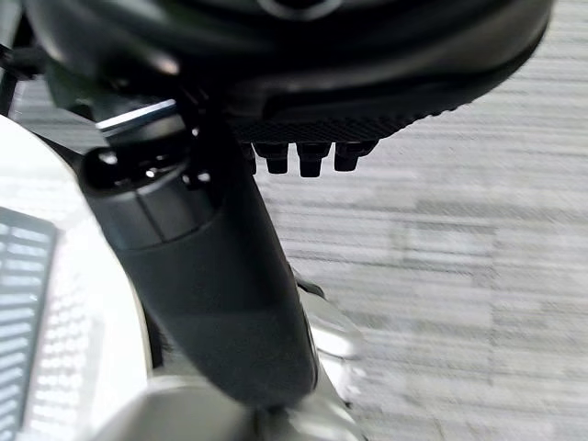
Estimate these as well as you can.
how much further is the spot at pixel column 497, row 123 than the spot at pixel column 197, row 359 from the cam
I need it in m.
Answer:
I'd say 0.55 m.
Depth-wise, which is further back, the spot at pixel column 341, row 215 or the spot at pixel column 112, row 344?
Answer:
the spot at pixel column 341, row 215
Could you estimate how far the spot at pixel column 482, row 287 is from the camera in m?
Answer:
Its depth is about 0.58 m.
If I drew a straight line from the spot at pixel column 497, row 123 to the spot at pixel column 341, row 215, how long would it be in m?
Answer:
Around 0.41 m.
